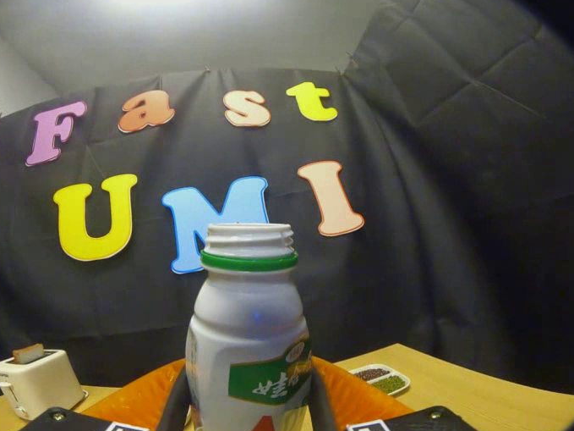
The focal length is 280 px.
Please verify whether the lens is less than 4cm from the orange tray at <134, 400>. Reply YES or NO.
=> NO.
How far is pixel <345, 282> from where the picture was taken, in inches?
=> 32.9in.
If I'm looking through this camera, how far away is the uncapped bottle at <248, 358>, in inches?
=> 3.4in.
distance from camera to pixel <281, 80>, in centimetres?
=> 114.8cm.
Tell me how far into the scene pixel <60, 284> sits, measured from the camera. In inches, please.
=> 25.1in.
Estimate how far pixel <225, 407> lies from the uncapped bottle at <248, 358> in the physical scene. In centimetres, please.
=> 3.2cm.
